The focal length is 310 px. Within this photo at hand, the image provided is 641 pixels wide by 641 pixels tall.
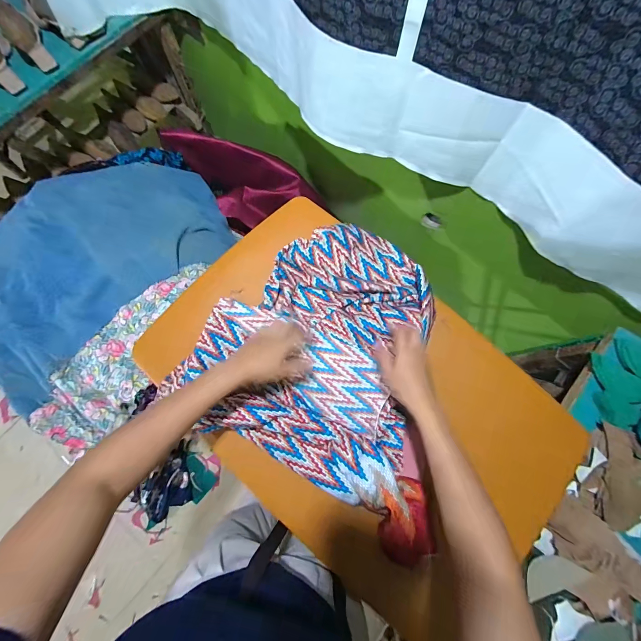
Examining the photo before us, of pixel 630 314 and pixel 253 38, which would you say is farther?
pixel 253 38

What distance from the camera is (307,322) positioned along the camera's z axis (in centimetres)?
58.1

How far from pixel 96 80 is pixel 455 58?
74.74 inches

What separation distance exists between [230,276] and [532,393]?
66.4cm

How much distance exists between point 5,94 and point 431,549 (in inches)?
56.70

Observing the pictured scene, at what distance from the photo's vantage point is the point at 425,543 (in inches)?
19.75

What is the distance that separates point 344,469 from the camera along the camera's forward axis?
19.94 inches

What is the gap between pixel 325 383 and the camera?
558mm

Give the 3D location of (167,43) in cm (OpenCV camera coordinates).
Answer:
(-51.5, -92.9, 103.8)

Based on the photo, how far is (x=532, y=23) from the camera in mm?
439

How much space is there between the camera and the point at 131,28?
3.001 feet

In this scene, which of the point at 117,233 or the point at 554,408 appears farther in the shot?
the point at 117,233

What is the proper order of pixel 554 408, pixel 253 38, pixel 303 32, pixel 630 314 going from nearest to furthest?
pixel 554 408 → pixel 303 32 → pixel 630 314 → pixel 253 38

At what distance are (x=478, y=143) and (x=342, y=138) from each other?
30.8cm

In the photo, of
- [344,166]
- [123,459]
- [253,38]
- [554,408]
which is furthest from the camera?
[344,166]

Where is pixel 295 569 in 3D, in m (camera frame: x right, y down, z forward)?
(-0.041, 0.409, 0.508)

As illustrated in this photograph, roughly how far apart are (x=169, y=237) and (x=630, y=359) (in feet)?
3.54

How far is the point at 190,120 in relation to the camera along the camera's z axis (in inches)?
52.92

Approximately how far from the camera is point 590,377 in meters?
0.68

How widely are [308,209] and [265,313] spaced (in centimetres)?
25.5

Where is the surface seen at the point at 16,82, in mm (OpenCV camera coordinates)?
(-805, -631, 818)

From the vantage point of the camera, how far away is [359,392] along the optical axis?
1.828ft
